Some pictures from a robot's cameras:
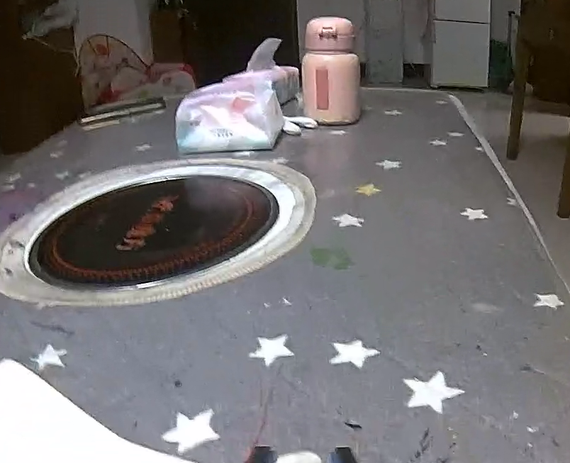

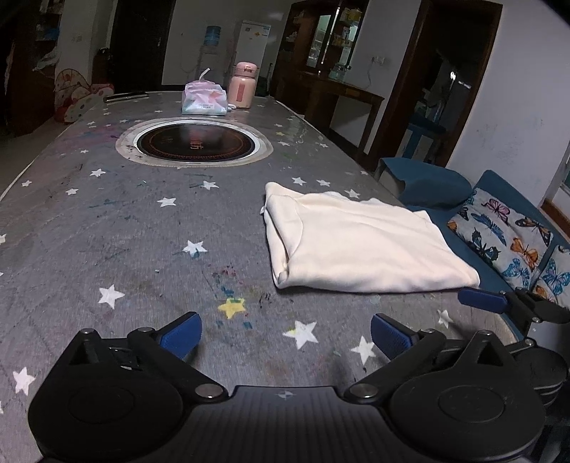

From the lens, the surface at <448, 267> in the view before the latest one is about 371 millimeters away.
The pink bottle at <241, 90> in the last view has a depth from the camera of 693 millimeters.
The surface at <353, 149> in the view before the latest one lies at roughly 628 millimeters from the camera.
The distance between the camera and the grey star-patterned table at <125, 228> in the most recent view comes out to 244 millimeters.
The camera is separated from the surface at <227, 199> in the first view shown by 521 millimeters.
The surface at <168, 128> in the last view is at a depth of 500 millimeters.
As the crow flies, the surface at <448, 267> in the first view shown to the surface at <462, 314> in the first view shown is 60 millimeters.
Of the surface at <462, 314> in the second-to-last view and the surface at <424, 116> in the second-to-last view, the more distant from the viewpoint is the surface at <424, 116> in the second-to-last view.
